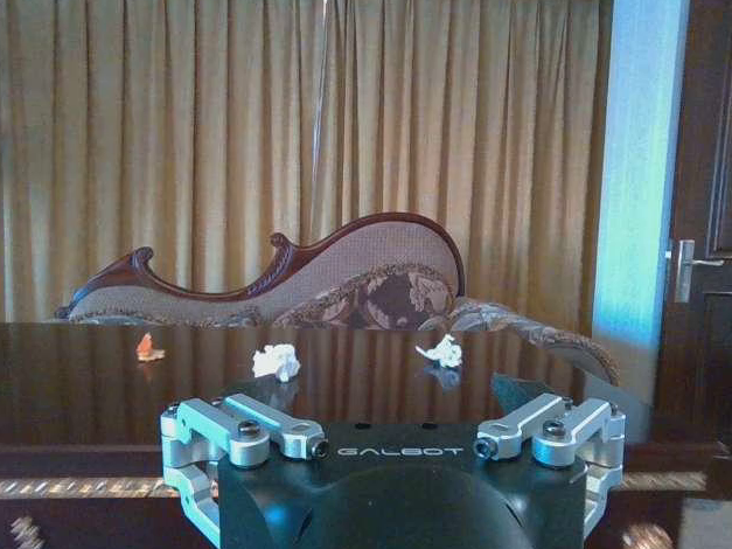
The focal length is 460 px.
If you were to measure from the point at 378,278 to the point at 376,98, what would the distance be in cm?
119.5

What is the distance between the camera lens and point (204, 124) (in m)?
2.323

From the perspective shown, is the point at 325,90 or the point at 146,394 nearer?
the point at 146,394

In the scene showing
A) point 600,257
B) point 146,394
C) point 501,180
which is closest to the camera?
point 146,394

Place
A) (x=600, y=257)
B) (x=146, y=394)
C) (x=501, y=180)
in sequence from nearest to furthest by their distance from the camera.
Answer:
(x=146, y=394) → (x=600, y=257) → (x=501, y=180)

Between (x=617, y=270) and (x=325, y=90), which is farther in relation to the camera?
(x=325, y=90)

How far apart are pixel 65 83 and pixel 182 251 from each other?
0.995 m

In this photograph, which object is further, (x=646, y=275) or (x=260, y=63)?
(x=260, y=63)

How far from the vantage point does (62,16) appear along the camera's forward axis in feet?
7.244

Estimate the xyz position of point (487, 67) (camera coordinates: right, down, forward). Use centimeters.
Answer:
(65.8, -112.5, 247.2)

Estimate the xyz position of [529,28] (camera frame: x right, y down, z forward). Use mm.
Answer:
(889, -1339, 2478)

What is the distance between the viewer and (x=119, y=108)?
2.276m

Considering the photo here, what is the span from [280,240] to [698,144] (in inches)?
64.15

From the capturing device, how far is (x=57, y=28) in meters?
2.211

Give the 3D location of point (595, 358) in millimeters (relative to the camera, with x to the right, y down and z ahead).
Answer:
(586, 213, 1159)

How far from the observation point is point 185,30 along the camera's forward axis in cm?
227.9

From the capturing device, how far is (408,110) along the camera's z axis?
96.43 inches

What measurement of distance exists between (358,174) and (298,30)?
79.0 centimetres

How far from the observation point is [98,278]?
184.3cm

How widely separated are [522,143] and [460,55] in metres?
0.580

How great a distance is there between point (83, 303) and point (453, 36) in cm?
221.5

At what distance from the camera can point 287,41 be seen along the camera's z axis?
2343mm

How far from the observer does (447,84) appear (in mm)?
2469
